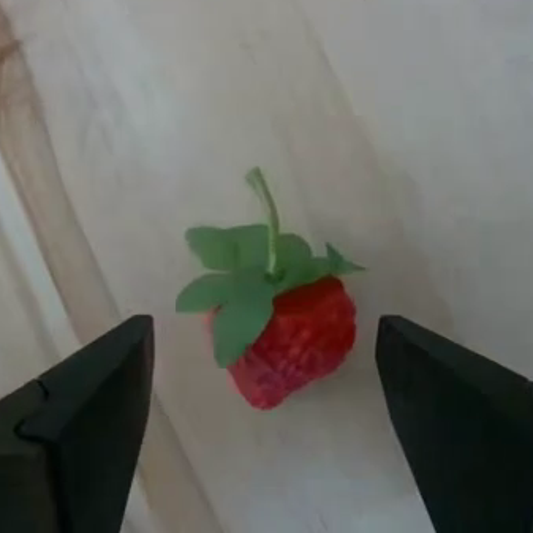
To get my fingers lined up with the strawberry near <285, 336>, which way and how far do I move sideways? Answer: 0.1cm right.
Camera-to-strawberry near <285, 336> range? Answer: Approximately 10.5cm.
